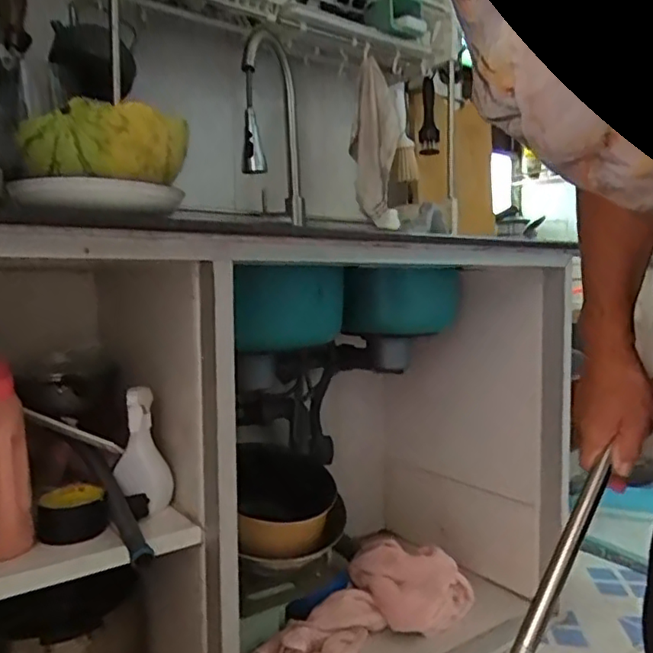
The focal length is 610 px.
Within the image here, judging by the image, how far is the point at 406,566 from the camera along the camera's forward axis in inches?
48.81

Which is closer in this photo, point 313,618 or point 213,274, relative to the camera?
point 213,274

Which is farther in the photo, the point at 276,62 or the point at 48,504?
the point at 276,62

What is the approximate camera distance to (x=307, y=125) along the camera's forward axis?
58.90 inches

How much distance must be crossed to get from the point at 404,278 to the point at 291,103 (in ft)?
1.66

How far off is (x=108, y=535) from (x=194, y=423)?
0.724ft

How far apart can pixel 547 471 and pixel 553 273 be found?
0.43 metres

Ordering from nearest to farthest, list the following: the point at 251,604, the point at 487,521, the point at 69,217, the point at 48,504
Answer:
1. the point at 69,217
2. the point at 48,504
3. the point at 251,604
4. the point at 487,521

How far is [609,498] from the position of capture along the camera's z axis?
5.411 ft

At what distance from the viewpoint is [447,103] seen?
1529 mm

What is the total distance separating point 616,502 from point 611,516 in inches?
1.63

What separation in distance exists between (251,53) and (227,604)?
3.299ft

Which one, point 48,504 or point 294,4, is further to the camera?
point 294,4

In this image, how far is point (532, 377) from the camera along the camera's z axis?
5.324ft

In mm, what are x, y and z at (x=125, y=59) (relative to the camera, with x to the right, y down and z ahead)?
(-349, -464, 1054)

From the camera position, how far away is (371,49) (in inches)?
55.60

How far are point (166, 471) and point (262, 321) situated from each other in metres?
0.28

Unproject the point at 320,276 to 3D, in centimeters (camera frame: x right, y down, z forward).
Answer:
(-1.0, -8.8, 107.3)

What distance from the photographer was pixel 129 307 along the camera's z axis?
43.87 inches

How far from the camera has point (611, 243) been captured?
20.88 inches

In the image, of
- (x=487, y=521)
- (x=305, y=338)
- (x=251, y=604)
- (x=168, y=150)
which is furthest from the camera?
(x=487, y=521)

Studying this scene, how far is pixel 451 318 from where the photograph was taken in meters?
1.36

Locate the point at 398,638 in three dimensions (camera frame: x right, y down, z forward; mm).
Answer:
(138, 597, 1164)
